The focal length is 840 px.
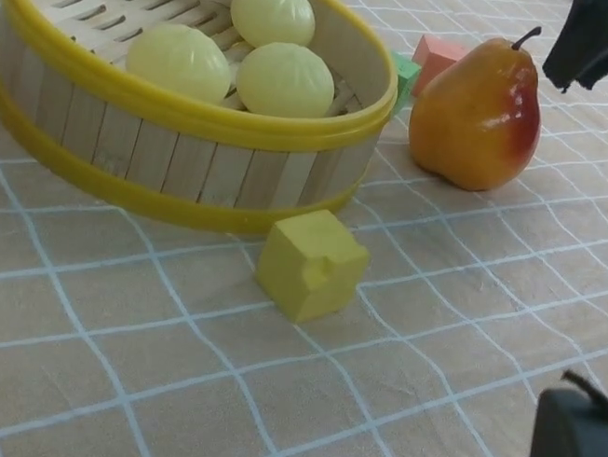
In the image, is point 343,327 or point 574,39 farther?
point 574,39

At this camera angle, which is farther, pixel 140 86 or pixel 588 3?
pixel 588 3

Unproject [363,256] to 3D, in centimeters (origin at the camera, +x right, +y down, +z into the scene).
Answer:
(2.7, 1.3, 38.5)

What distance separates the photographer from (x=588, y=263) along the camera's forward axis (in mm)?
523

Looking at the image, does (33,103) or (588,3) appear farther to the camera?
(588,3)

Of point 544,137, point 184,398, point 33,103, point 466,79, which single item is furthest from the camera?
point 544,137

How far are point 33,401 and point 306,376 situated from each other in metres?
0.115

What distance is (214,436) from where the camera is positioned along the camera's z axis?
0.317 m

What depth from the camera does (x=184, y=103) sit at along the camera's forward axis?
1.237 feet

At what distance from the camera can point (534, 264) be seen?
497mm

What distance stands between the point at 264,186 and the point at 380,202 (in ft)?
0.329

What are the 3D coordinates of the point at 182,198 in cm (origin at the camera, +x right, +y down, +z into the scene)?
(-5.9, -1.5, 40.8)

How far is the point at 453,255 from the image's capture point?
473mm

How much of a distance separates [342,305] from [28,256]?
14.5 cm

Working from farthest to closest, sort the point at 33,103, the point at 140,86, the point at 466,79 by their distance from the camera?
the point at 466,79 → the point at 33,103 → the point at 140,86

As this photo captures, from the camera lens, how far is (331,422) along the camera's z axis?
0.343 meters

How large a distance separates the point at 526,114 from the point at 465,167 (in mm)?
48

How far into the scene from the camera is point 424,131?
1.719 feet

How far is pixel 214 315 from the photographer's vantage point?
370 mm

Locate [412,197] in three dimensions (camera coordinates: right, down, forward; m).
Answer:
(0.065, -0.019, 0.510)

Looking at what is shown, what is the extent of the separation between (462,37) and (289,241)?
0.471 meters

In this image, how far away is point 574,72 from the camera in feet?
1.821

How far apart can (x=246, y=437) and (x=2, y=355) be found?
0.097m
